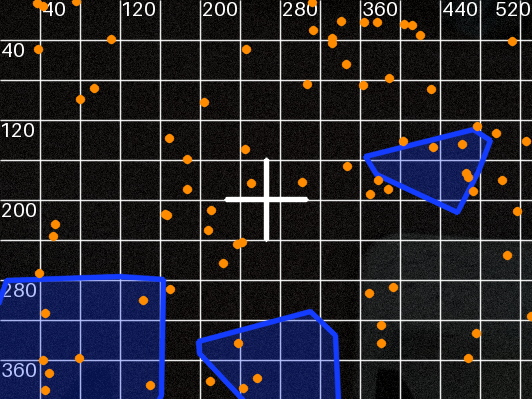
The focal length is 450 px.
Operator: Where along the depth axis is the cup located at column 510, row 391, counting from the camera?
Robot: Around 31.5 cm.
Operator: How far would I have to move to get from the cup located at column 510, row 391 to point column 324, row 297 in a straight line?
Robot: Around 15.2 cm.
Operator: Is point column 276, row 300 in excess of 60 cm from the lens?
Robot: No.
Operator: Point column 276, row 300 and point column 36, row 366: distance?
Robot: Around 20.2 cm.
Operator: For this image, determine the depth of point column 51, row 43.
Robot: Maybe 38.6 cm.
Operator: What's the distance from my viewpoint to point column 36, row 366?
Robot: The depth is 35.9 cm.
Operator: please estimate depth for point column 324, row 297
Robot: Maybe 37.1 cm.
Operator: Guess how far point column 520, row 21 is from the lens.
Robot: Close to 37.1 cm.
